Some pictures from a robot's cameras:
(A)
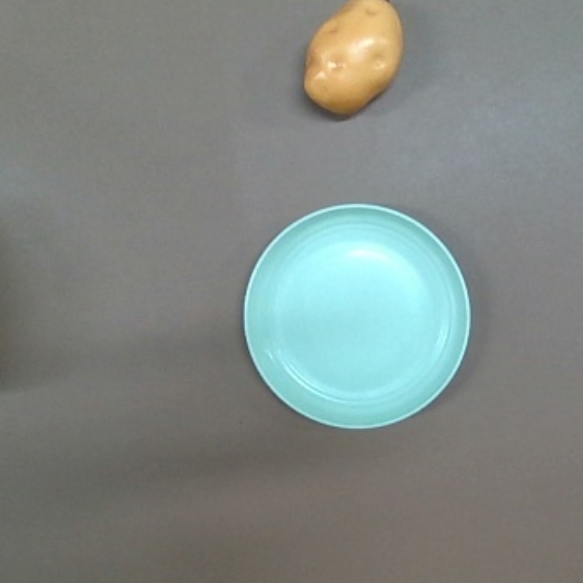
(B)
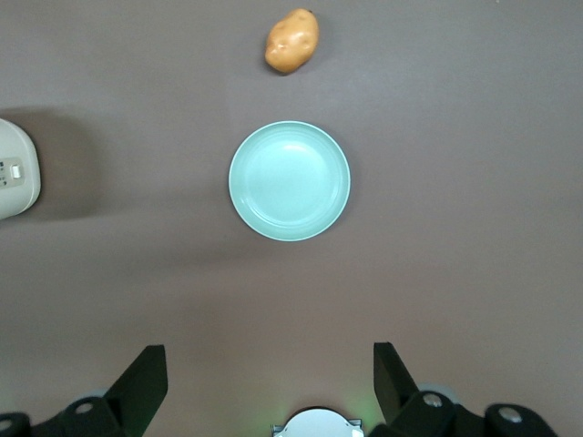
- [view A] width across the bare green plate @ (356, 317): 0.20 metres.
